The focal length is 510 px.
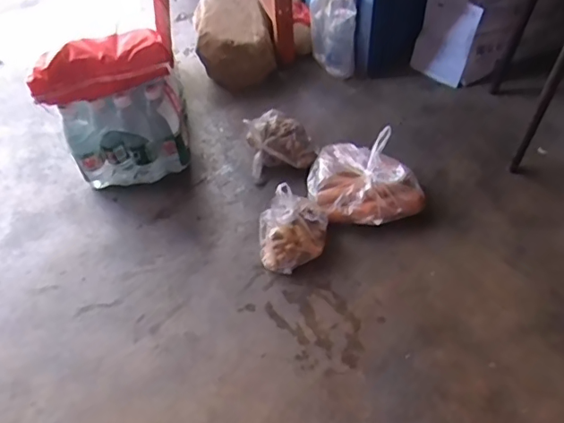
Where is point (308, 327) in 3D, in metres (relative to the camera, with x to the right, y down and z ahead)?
(0.052, 0.228, 1.011)

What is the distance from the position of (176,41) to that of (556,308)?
1.367 metres

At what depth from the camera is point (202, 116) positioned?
1.463 metres

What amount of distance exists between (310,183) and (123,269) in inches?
18.32

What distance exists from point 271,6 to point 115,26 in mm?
544

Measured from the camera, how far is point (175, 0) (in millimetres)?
1903

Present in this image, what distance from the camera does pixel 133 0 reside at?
3.958 ft

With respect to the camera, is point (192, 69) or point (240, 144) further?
point (192, 69)

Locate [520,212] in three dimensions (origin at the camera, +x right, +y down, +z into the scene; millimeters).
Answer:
(541, 3, 1165)

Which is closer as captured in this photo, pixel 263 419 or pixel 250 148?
pixel 263 419

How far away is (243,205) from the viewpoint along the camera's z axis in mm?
1226

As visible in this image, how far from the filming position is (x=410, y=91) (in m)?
1.483

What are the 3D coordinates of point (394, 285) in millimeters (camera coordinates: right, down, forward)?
(229, 151, 1048)

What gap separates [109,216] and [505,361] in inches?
36.10

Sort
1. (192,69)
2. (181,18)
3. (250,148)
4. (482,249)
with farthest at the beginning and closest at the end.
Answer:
1. (181,18)
2. (192,69)
3. (250,148)
4. (482,249)

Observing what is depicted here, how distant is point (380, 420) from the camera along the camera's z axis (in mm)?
895

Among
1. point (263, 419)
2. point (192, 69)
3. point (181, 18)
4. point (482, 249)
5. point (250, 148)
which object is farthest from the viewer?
point (181, 18)

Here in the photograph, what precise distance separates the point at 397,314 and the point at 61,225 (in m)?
0.796

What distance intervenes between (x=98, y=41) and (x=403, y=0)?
813mm

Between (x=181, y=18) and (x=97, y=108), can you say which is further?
(x=181, y=18)

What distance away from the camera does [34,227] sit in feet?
3.977

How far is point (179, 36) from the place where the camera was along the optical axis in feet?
5.662

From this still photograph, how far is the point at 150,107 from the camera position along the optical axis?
1145 mm
